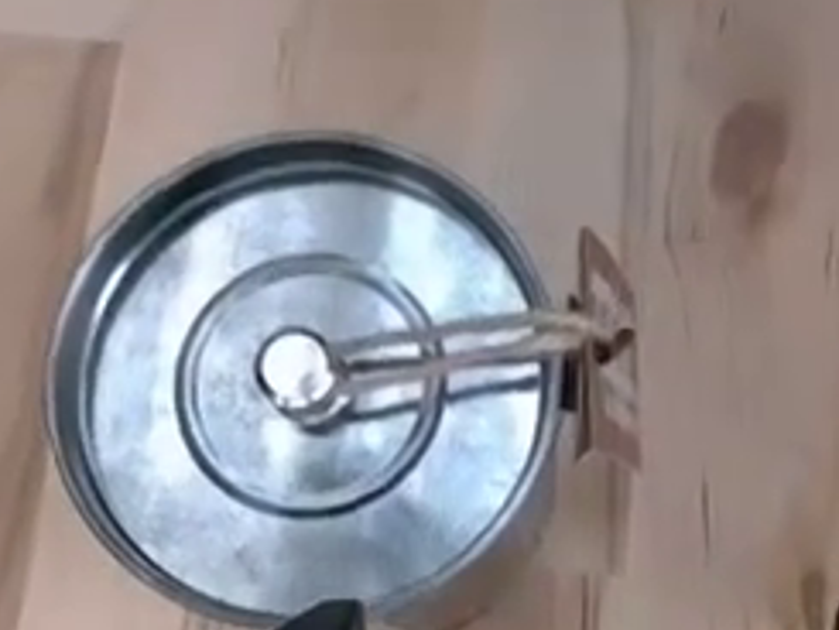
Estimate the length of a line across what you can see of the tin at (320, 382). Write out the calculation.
True size ≈ 7.7 cm
Endpoints: (51, 347), (560, 414)
Size in the image = √((560 − 51)² + (414 − 347)²) = 513 px
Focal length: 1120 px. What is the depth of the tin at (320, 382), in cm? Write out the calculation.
Depth = focal length × true size / size in the image = 1120 × 7.7 / 513 = 16.8 cm
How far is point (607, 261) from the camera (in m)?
0.256
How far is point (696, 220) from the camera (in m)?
0.260
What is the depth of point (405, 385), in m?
0.165
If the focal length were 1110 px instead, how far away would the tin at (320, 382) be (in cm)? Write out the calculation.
Depth = focal length × true size / size in the image = 1110 × 7.7 / 513 = 16.7 cm
